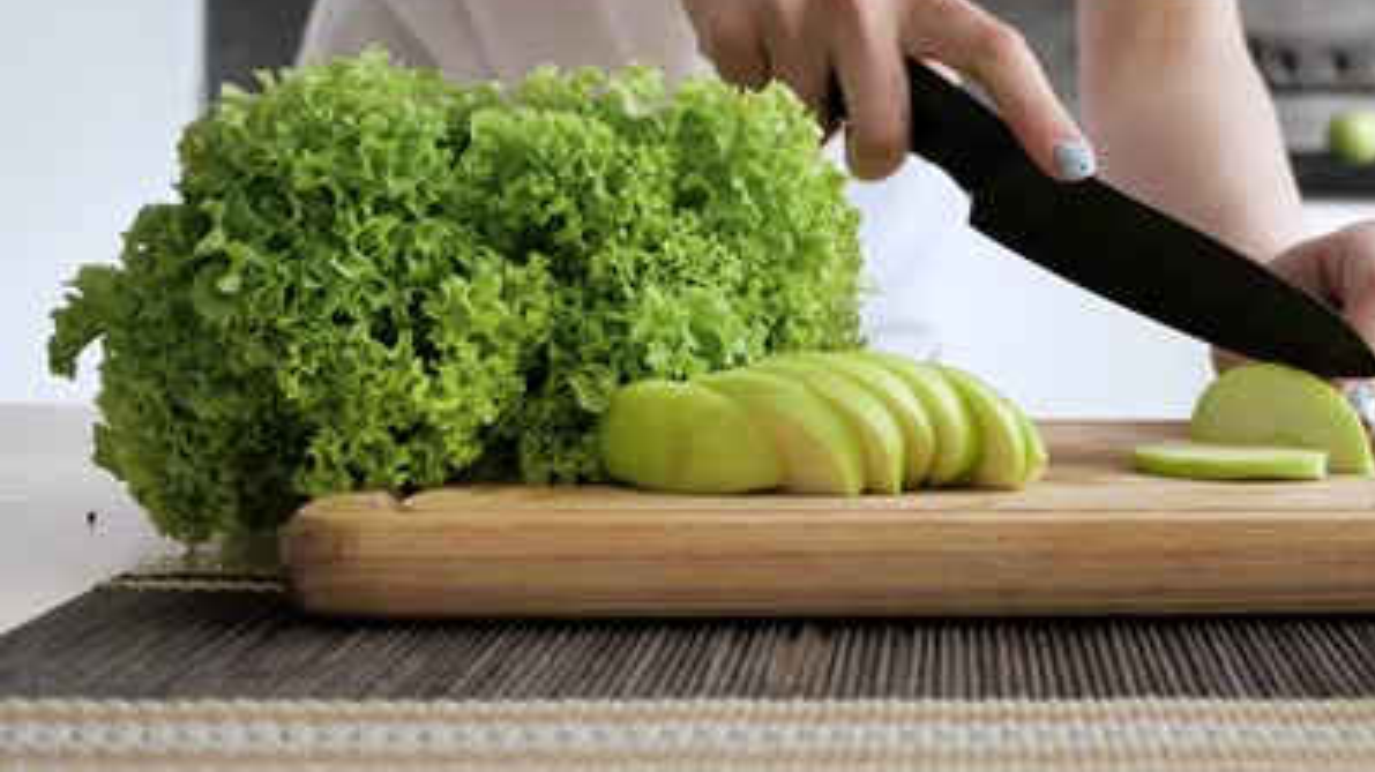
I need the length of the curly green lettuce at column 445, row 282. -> 246 mm
